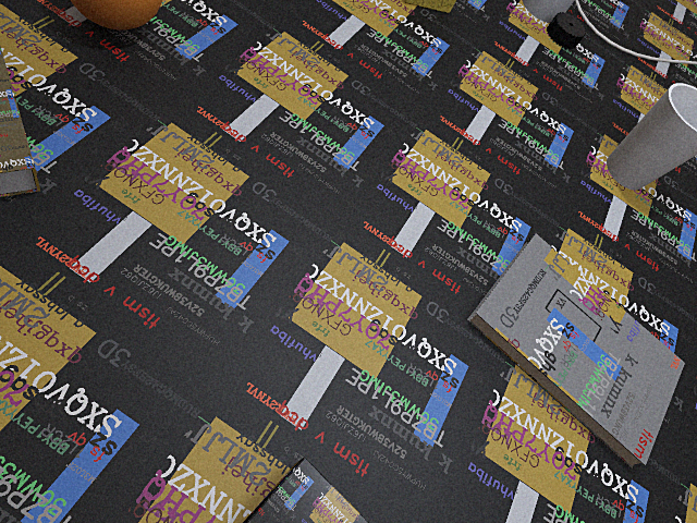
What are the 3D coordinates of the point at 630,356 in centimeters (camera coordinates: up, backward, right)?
(-8.3, -48.5, 24.6)

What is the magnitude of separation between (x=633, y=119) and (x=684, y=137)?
0.164 m

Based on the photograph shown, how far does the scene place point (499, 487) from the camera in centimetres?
40.4

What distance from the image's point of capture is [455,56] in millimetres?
640

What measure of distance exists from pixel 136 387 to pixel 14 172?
0.167m

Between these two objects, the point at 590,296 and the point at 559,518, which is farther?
the point at 590,296

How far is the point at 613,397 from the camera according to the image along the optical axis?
1.502 feet

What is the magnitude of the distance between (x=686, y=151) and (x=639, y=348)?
0.215 m

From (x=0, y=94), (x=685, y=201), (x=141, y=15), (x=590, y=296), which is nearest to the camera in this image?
(x=0, y=94)

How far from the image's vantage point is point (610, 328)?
49.3 centimetres

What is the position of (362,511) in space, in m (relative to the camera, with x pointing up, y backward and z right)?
(-0.164, -0.364, 0.009)

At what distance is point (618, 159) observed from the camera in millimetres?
615

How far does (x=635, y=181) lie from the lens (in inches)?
24.12

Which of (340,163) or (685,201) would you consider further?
(685,201)

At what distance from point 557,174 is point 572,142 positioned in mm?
65

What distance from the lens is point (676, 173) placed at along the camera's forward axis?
0.671 metres

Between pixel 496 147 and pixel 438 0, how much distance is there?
208 millimetres

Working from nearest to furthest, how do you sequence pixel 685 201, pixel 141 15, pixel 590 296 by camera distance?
1. pixel 141 15
2. pixel 590 296
3. pixel 685 201

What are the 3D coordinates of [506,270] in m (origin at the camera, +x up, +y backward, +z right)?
(-0.008, -0.505, 0.144)

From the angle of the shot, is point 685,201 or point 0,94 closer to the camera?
point 0,94

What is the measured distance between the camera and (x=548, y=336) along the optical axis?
46.6cm

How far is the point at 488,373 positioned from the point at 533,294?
0.085 m

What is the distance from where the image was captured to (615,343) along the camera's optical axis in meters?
0.487
